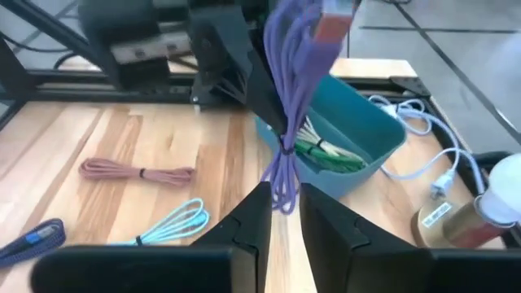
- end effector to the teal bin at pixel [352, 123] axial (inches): 12.3
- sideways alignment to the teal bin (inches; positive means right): 5.2
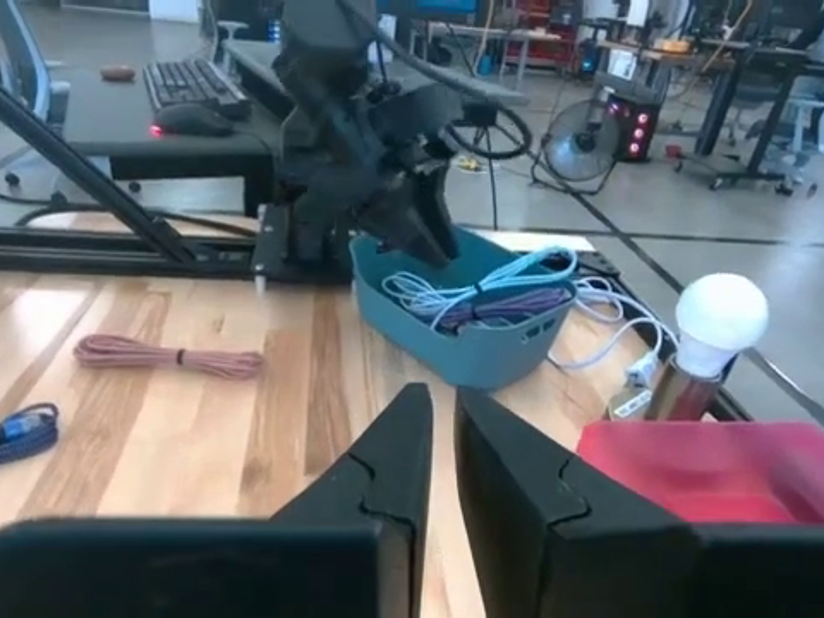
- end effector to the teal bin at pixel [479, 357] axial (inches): 13.0
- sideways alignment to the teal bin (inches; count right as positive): 2.5
